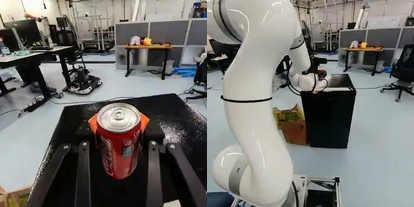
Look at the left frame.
**Question:** Check the length of the red soda can at 119,144.
**Answer:** It comes to about 11.5 cm.

**Question:** Tell me the distance from the viewpoint to the small fridge at 195,137.
**Answer:** It's 30.3 cm away.

**Question:** What's the camera's distance to the red soda can at 119,144?
**Answer:** 13.6 cm.

